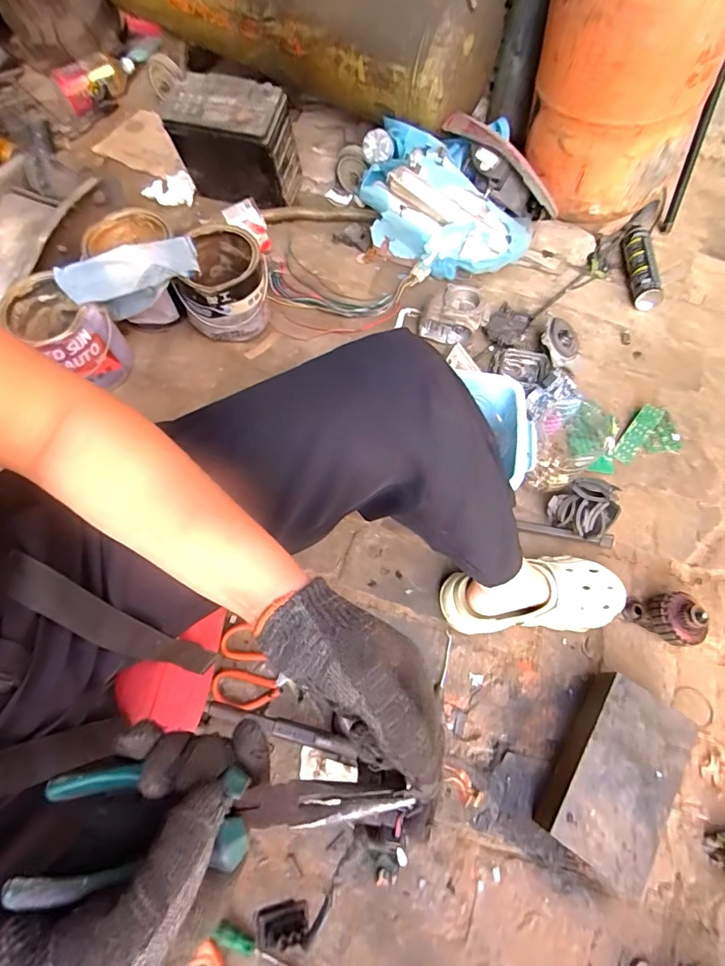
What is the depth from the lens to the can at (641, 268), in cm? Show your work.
Edge pixels: (631, 226), (649, 311)
Actual span across the view ≈ 18.1 cm
Apparent span = √((649 − 631)² + (311 − 226)²) = 87 px
Focal length ≈ 460 px
Distance = focal length × actual span ÷ apparent span = 460 × 18.1 ÷ 87 = 95.7 cm
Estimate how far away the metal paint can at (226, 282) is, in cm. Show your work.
Edge pixels: (220, 223), (220, 341)
Actual span across the view ≈ 23.7 cm
Apparent span = 341 − 223 = 118 px
Distance = focal length × actual span ÷ apparent span = 460 × 23.7 ÷ 118 = 92.4 cm
